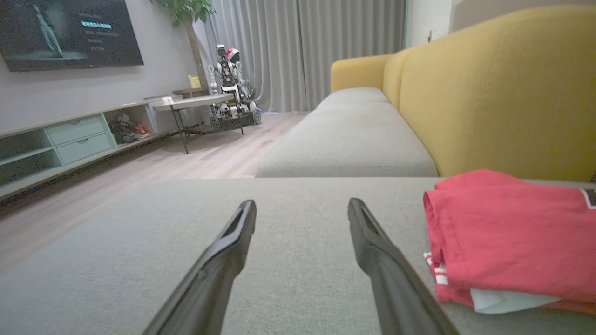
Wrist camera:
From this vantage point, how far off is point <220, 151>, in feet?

7.0 feet

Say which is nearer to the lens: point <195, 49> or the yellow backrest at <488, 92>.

the yellow backrest at <488, 92>

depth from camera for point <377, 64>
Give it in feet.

7.8 feet

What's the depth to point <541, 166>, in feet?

1.5 feet

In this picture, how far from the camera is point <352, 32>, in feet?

10.2 feet

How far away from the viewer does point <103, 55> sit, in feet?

6.9 feet

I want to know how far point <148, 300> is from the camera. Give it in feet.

0.8 feet

